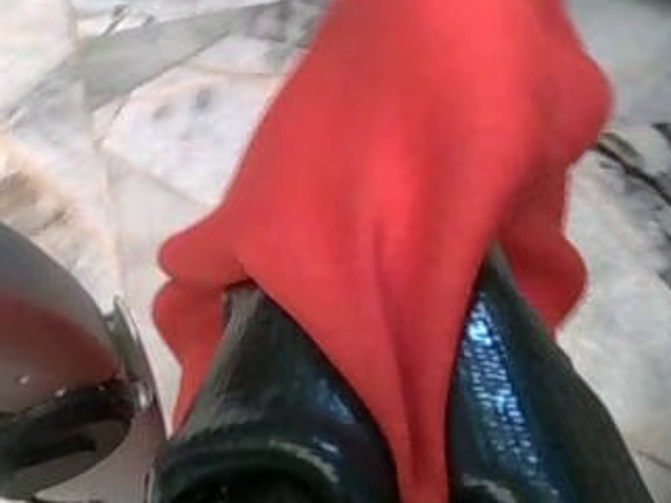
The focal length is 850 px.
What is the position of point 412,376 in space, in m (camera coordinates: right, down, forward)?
(0.005, 0.009, 0.063)

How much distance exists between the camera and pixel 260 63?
965mm

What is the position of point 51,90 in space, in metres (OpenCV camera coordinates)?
(-0.338, -0.190, 0.965)

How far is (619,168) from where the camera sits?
0.88 metres

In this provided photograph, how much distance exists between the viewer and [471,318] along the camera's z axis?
65 mm

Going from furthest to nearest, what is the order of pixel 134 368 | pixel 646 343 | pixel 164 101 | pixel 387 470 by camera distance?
1. pixel 164 101
2. pixel 646 343
3. pixel 134 368
4. pixel 387 470

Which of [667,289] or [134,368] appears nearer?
[134,368]

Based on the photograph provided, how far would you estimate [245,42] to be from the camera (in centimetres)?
98.2

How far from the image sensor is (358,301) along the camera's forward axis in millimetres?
65

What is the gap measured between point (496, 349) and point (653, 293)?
2.628 feet

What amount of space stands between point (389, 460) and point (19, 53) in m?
1.05

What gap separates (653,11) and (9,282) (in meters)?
0.86

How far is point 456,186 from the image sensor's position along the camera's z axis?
73mm

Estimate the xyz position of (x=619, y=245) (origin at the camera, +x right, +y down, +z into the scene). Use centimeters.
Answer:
(27.0, -0.8, 83.8)

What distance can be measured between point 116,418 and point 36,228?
1.723ft

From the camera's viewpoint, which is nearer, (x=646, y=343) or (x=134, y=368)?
(x=134, y=368)

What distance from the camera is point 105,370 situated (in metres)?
0.40

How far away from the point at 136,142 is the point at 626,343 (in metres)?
0.54

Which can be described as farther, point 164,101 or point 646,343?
point 164,101

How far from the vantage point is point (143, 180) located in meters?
0.89

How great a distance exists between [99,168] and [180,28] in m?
0.22

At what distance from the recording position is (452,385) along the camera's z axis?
0.06 meters

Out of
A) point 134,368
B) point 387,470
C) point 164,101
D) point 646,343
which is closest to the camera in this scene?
point 387,470
